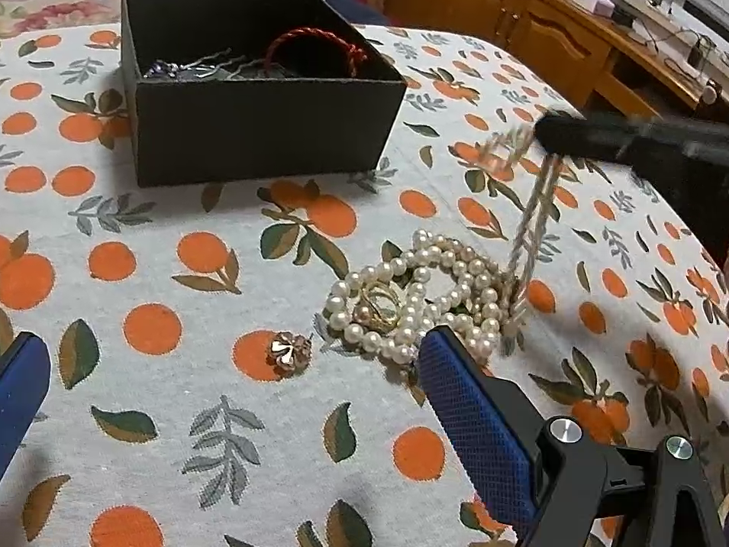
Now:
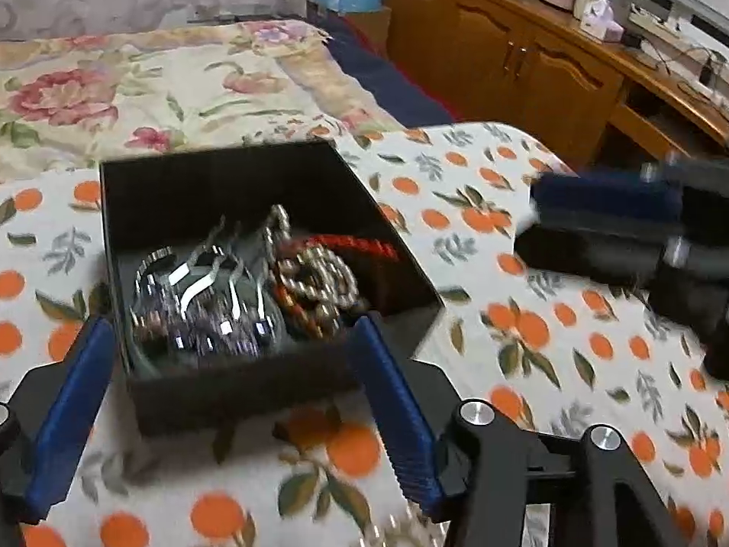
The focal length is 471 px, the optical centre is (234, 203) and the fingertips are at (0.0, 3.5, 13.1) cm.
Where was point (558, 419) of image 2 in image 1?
[525, 234]
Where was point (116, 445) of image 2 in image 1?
[114, 189]
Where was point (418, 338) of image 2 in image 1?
[385, 117]
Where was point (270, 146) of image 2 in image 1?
out of view
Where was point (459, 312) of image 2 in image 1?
[428, 142]
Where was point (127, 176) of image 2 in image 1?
out of view
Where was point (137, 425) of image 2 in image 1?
[135, 177]
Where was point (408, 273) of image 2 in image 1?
[378, 66]
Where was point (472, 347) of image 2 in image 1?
[440, 164]
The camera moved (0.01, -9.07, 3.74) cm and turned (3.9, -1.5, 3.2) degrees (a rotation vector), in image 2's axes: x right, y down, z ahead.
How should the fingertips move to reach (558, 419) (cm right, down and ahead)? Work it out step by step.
Match in image 1: (525, 234)
Lens distortion: too large to triangulate
Depth by eye ≈ 18.7 cm
Right of the camera ≈ 17.2 cm
Down from the camera ≈ 11.5 cm
Offset = (right, down, depth) - fingertips = (17.2, 11.5, 18.7) - (0.0, 3.5, 13.1) = (17.2, 8.0, 5.6) cm
Between the fingers? no
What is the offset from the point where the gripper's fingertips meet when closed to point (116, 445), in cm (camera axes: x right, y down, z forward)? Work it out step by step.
Match in image 1: (114, 189)
Lens distortion: too large to triangulate
Depth by eye ≈ 17.8 cm
Right of the camera ≈ -5.1 cm
Down from the camera ≈ 10.3 cm
Offset = (right, down, depth) - fingertips = (-5.1, 10.3, 17.8) - (0.0, 3.5, 13.1) = (-5.1, 6.8, 4.7) cm
Between the fingers? no
